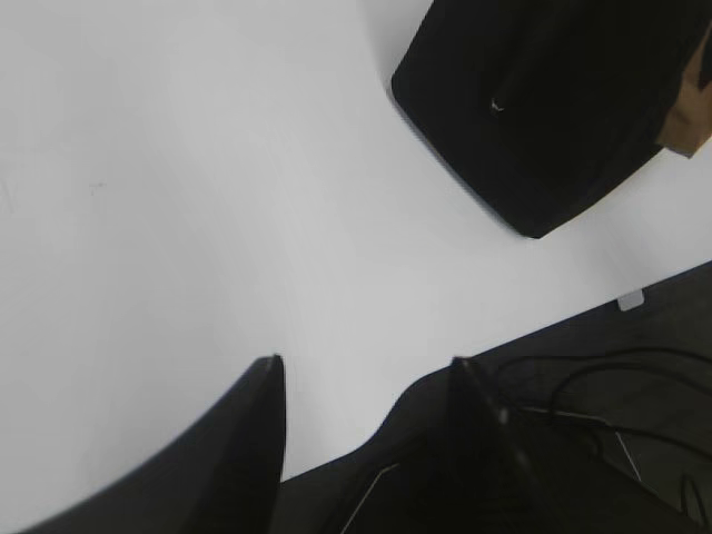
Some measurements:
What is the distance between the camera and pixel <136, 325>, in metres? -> 0.340 m
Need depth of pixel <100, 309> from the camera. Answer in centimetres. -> 34.1 cm
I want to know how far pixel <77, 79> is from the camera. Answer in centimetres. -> 38.4 cm
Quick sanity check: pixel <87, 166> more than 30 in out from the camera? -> nope
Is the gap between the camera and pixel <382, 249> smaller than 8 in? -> nope
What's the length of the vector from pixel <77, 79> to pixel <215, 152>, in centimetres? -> 11.0 cm
